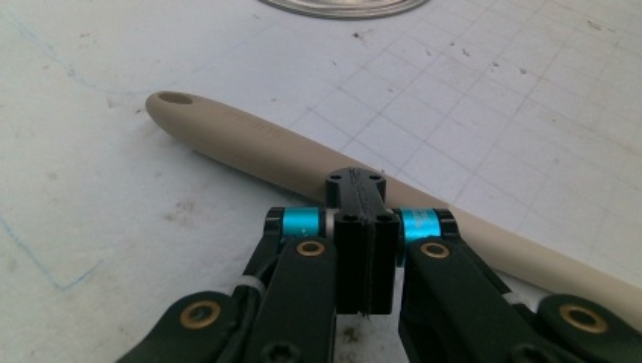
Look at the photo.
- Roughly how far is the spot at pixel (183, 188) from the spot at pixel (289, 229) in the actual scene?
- Approximately 6.4 cm.
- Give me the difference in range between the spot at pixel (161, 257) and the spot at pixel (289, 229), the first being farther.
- Approximately 3.1 cm.
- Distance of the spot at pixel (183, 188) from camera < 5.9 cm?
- No.
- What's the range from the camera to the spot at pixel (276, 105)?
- Approximately 14.8 cm.
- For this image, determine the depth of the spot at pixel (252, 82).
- Approximately 15.4 cm.
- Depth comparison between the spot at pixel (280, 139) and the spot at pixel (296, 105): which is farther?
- The spot at pixel (296, 105).
